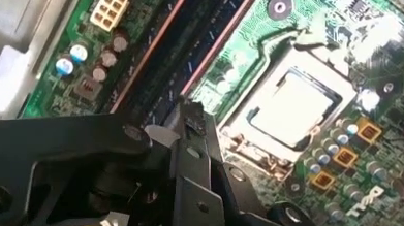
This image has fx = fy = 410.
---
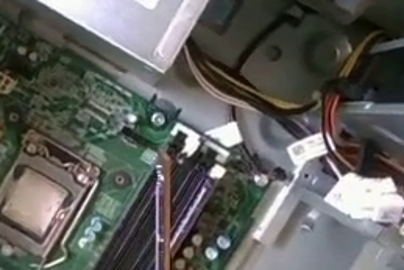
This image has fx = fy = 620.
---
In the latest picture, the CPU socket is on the left.
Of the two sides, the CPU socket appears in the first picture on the right.
